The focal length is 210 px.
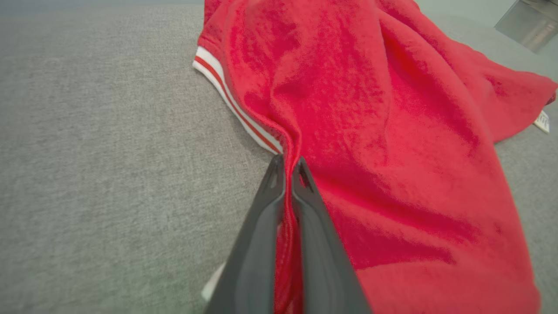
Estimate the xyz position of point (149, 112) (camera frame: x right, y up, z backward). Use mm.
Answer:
(-74, 21, -120)

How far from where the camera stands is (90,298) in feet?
0.231

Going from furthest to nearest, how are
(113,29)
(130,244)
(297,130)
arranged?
(113,29) > (297,130) > (130,244)

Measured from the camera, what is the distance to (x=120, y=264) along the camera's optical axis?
78 mm

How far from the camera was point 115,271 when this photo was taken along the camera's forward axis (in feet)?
0.250

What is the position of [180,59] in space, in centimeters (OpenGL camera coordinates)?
(-7.2, 6.6, -15.4)

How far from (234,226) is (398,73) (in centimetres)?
14.0

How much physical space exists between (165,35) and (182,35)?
0.55 inches

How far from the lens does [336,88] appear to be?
11.4 cm

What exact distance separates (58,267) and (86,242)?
0.038 ft

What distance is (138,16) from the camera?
19.2cm

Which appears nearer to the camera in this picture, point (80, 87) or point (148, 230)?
point (148, 230)

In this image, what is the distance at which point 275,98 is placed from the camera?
11.3cm

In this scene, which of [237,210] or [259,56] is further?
[259,56]

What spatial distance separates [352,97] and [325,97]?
14 mm

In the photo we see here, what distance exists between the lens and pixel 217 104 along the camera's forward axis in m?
0.132

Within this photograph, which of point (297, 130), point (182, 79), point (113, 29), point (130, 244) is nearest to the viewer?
point (130, 244)

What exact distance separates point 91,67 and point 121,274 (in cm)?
13.4

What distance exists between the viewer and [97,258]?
0.254 ft

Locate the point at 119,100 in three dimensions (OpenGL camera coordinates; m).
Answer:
(-0.093, 0.029, -0.122)

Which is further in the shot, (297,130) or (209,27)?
(209,27)

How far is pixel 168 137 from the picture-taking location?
11.2 centimetres
